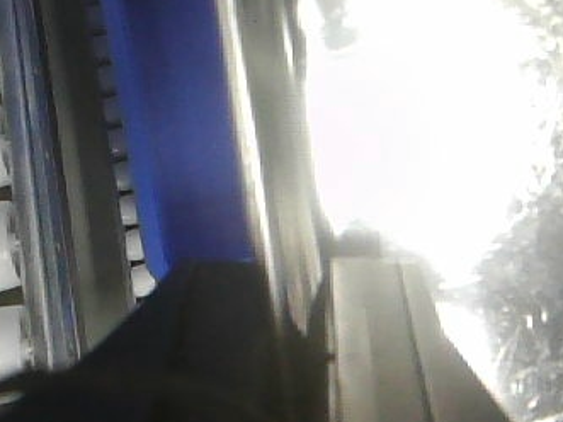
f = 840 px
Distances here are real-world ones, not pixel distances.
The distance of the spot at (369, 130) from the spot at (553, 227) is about 4 cm.
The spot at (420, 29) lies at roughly 13 cm from the camera.
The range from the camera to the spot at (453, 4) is 13 cm.
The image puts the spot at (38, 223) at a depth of 36 cm.
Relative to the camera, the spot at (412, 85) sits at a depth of 13 cm.
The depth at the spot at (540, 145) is 14 cm.
